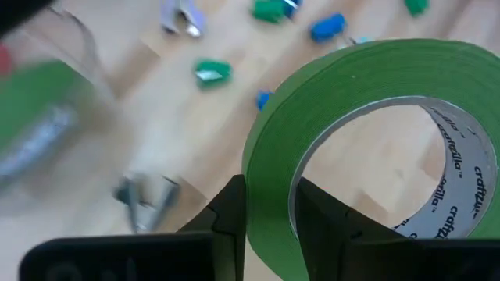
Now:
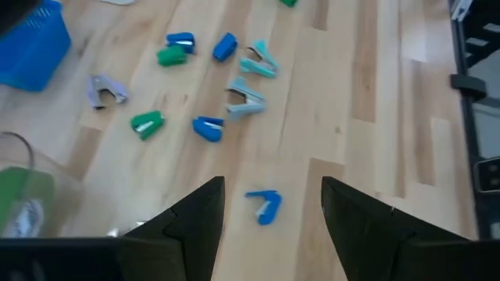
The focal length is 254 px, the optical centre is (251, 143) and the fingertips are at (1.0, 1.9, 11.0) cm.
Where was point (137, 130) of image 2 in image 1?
[197, 74]
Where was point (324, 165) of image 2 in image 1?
[368, 203]
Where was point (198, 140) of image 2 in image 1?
[257, 114]
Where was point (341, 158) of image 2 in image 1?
[389, 204]
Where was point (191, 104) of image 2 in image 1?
[265, 73]
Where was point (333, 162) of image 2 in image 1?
[378, 204]
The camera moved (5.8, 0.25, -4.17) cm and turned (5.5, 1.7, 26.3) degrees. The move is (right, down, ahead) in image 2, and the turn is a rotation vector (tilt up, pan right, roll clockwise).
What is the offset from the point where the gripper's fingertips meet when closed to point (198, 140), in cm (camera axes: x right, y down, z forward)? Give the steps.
In image 1: (257, 114)
Lens distortion: small
With the camera's turn undone = (257, 114) rotated by (-5.5, -1.7, -26.3) degrees = (242, 140)
Shift in x = 242 − 198 = 44 px
Pixels from centre = 242 − 251 = -9 px
Depth = (focal length × move right − pixels from centre × move ahead) / shift = (254 × 5.8 − (-9) × (-4.17)) / 44 = (1473.2 − 37.53) / 44 = 1435.67 / 44 = 32.6 cm
Right of the camera = (x − centre x) × depth / focal length = (198 − 251) × 32.6 / 254 = -6.8 cm
Down from the camera = (y − centre y) × depth / focal length = (140 − 143) × 32.6 / 254 = -0.4 cm
Offset = (right, down, depth) − fingertips = (-6.8, -0.4, 32.6) − (1.0, 1.9, 11.0) = (-7.8, -2.3, 21.6) cm
Between the fingers? no
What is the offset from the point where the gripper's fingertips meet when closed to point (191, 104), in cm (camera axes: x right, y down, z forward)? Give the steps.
In image 1: (265, 73)
Lens distortion: small
With the camera's turn undone = (265, 73) rotated by (-5.5, -1.7, -26.3) degrees = (231, 100)
Shift in x = 231 − 191 = 40 px
Pixels from centre = 231 − 251 = -20 px
Depth = (focal length × move right − pixels from centre × move ahead) / shift = (254 × 5.8 − (-20) × (-4.17)) / 40 = (1473.2 − 83.4) / 40 = 1389.8 / 40 = 34.7 cm
Right of the camera = (x − centre x) × depth / focal length = (191 − 251) × 34.7 / 254 = -8.2 cm
Down from the camera = (y − centre y) × depth / focal length = (104 − 143) × 34.7 / 254 = -5.3 cm
Offset = (right, down, depth) − fingertips = (-8.2, -5.3, 34.7) − (1.0, 1.9, 11.0) = (-9.2, -7.2, 23.7) cm
Between the fingers? no
